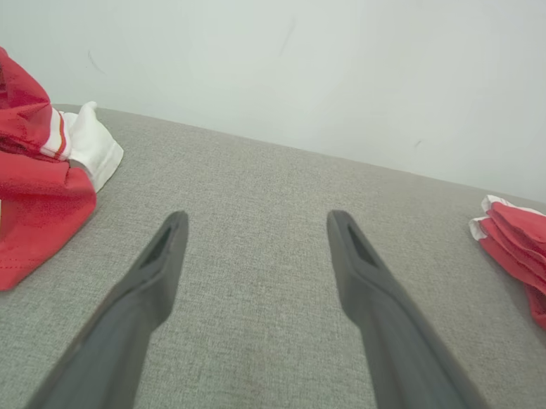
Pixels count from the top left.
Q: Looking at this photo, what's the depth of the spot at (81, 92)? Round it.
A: 59 cm
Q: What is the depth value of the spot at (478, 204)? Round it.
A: 42 cm
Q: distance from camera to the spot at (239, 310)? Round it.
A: 21 cm
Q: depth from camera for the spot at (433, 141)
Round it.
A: 62 cm
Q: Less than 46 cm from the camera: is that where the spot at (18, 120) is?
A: yep
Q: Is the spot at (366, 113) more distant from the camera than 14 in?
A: yep
